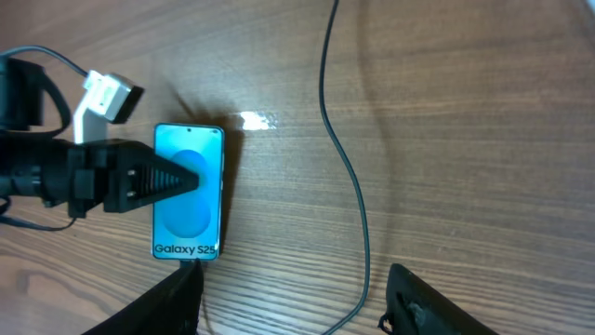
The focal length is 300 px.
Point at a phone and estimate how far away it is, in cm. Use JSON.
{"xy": [189, 143], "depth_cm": 30.0}
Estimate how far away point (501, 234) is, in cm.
22.3
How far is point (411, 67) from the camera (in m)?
0.254
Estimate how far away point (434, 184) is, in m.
0.244
